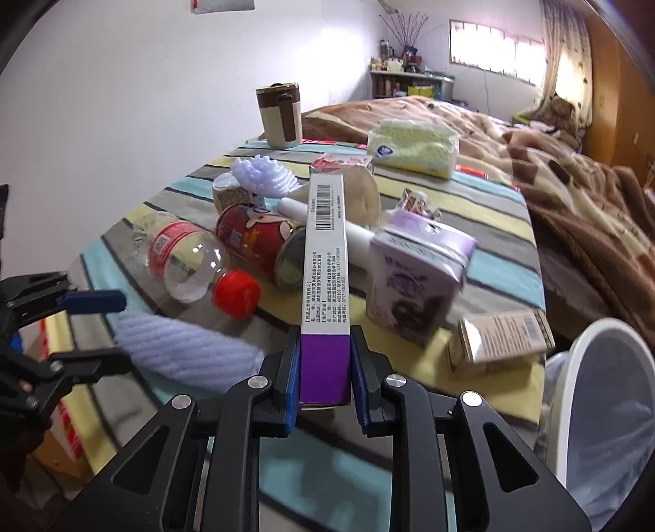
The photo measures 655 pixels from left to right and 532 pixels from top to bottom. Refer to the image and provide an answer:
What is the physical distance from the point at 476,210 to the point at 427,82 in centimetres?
227.9

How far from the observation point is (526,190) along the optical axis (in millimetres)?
381

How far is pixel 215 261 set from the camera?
0.168 meters

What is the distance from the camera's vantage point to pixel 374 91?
1941mm

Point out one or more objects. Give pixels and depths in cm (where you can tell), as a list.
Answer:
- long white-and-purple cardboard box (325,261): 12.1 cm
- white trash bin (606,410)

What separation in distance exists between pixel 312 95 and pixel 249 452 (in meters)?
1.937

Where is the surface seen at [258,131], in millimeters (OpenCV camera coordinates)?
(-378, -847, 1321)

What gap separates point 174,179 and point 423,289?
1.315 meters

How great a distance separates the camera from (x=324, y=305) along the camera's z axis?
0.111 metres

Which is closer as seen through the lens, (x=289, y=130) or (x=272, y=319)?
(x=272, y=319)

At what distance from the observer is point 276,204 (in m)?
0.204

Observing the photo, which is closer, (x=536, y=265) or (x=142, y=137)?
(x=536, y=265)

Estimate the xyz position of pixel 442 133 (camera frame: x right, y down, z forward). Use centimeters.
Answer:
(18.1, -20.8, 30.5)

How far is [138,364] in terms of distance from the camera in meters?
0.126

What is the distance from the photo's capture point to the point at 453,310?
0.167 meters

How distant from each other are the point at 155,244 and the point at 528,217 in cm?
41.8

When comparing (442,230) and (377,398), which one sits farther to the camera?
(442,230)

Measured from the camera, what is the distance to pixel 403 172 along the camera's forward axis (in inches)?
13.24
